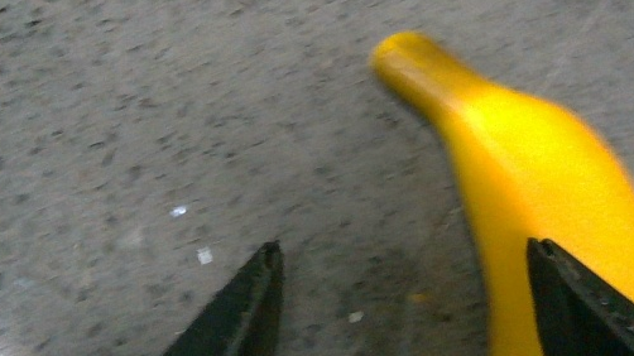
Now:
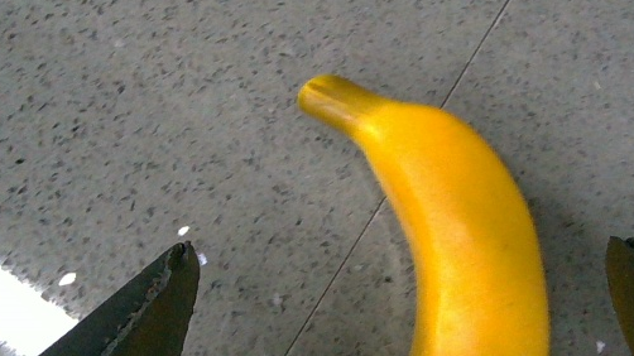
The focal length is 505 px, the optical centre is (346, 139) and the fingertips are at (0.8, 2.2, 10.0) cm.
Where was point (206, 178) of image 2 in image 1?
[225, 139]
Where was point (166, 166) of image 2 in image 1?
[169, 108]
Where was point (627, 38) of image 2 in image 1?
out of view
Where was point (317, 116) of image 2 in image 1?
[389, 86]
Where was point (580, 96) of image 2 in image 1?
out of view
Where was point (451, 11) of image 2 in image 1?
[542, 0]
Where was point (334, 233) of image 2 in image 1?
[389, 245]
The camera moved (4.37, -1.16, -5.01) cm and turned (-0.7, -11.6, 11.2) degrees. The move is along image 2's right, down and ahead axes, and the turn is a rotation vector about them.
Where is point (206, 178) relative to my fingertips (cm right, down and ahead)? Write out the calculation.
Same point in image 1: (225, 139)
Lens distortion: small
Corrected for the turn = (225, 139) rotated by (0.7, 11.6, -11.2) degrees = (330, 146)
Shift in x = 330 - 206 = 124 px
Pixels from centre = 330 - 346 = -16 px
Depth = (focal length * move right - pixels from centre * move ahead) / shift = (505 * 4.37 - (-16) * (-5.01)) / 124 = (2206.85 - 80.16) / 124 = 2126.69 / 124 = 17.2 cm
Right of the camera = (x - centre x) * depth / focal length = (206 - 346) * 17.2 / 505 = -4.8 cm
Down from the camera = (y - centre y) * depth / focal length = (178 - 139) * 17.2 / 505 = 1.3 cm
Offset = (right, down, depth) - fingertips = (-4.8, 1.3, 17.2) - (0.8, 2.2, 10.0) = (-5.6, -0.9, 7.2) cm
Would closing now pinch that exact spot? no
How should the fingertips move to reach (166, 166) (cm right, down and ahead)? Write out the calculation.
Same point in image 1: (169, 108)
Lens distortion: small
Corrected for the turn = (169, 108) rotated by (0.7, 11.6, -11.2) degrees = (274, 127)
Shift in x = 274 - 166 = 108 px
Pixels from centre = 274 - 346 = -72 px
Depth = (focal length * move right - pixels from centre * move ahead) / shift = (505 * 4.37 - (-72) * (-5.01)) / 108 = (2206.85 - 360.72) / 108 = 1846.13 / 108 = 17.1 cm
Right of the camera = (x - centre x) * depth / focal length = (166 - 346) * 17.1 / 505 = -6.1 cm
Down from the camera = (y - centre y) * depth / focal length = (166 - 139) * 17.1 / 505 = 0.9 cm
Offset = (right, down, depth) - fingertips = (-6.1, 0.9, 17.1) - (0.8, 2.2, 10.0) = (-6.9, -1.3, 7.1) cm
Would closing now pinch that exact spot? no
